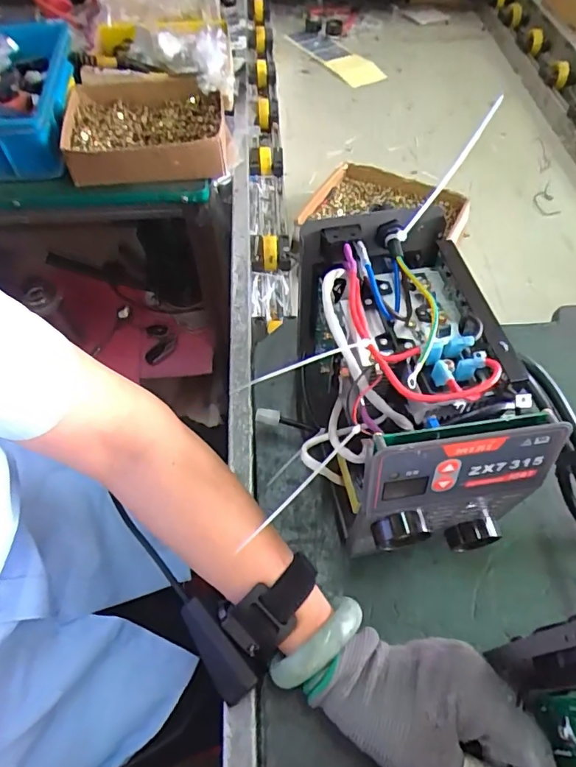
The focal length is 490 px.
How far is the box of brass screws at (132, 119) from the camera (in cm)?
69.4
